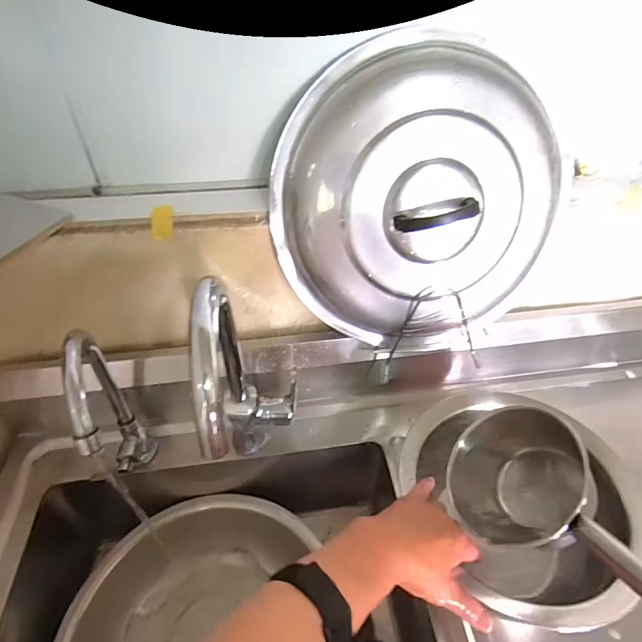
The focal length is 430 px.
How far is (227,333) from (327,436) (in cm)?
31.4

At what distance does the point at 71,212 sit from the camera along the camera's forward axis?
0.53 meters

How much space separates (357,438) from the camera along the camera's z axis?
748 millimetres

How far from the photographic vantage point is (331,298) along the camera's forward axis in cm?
56.5

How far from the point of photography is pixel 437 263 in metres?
0.54

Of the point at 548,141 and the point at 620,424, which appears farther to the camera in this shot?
the point at 620,424

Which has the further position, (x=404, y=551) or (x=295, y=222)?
(x=295, y=222)

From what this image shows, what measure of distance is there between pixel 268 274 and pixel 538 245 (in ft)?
1.18

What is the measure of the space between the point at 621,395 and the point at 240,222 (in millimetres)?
735

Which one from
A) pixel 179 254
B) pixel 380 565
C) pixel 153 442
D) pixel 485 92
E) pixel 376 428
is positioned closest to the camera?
pixel 380 565

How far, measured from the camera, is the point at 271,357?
25.17 inches

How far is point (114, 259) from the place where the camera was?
545 millimetres

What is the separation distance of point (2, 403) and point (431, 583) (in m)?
0.62

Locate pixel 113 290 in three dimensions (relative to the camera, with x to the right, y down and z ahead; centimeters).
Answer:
(-28.0, -4.2, 57.6)

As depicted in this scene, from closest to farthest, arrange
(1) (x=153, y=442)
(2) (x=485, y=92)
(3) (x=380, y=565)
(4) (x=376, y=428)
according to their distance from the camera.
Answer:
(3) (x=380, y=565), (2) (x=485, y=92), (1) (x=153, y=442), (4) (x=376, y=428)

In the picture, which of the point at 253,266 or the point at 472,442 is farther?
the point at 253,266

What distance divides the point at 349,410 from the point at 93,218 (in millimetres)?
478

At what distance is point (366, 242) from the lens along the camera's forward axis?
0.52 metres

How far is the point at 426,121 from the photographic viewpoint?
48.1 centimetres

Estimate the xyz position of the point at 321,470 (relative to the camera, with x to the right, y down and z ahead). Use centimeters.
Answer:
(0.1, 28.1, 80.2)

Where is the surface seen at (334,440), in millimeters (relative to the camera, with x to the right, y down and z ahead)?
(24, 210, 746)

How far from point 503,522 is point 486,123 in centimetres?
43.1

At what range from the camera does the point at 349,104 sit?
476mm
